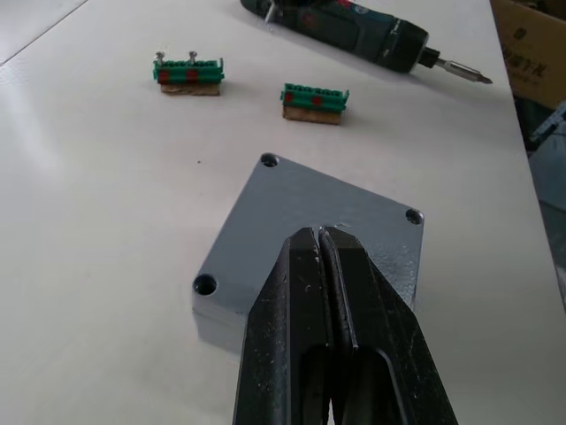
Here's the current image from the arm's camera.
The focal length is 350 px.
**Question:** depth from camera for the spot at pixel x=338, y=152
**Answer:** Somewhere near 252 mm.

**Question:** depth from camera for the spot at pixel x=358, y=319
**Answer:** Somewhere near 61 mm.

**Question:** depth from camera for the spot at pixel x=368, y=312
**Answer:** Somewhere near 62 mm.

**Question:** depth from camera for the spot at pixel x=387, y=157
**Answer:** Somewhere near 258 mm.

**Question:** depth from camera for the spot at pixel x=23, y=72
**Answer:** Somewhere near 247 mm.

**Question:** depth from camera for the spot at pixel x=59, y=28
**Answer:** Somewhere near 280 mm.

